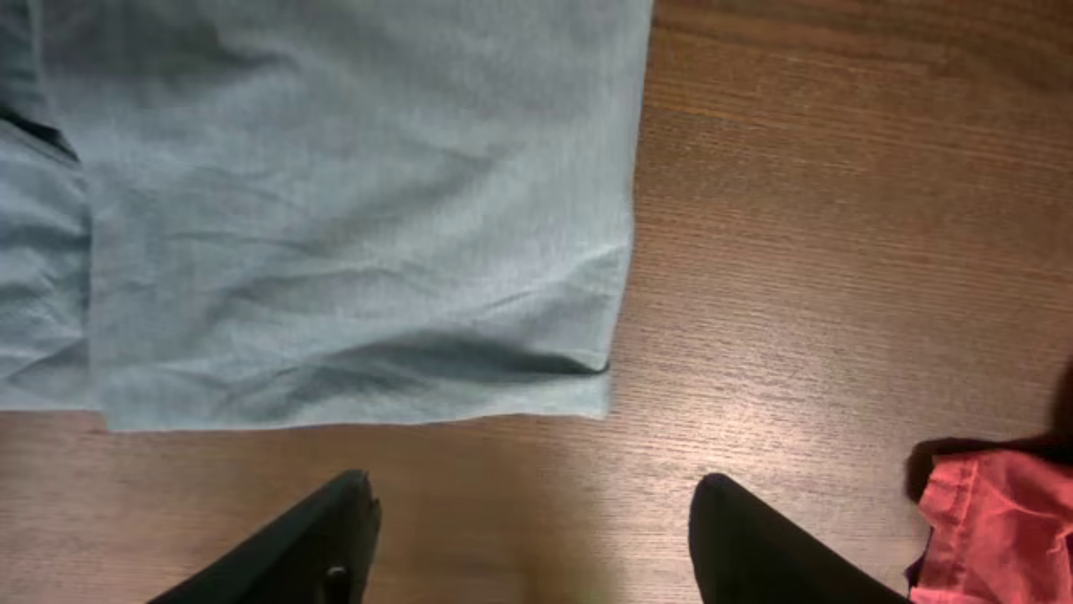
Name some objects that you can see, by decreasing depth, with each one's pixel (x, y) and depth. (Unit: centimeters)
1. red cloth: [1001, 520]; 25.2 cm
2. gray cloth: [269, 213]; 21.6 cm

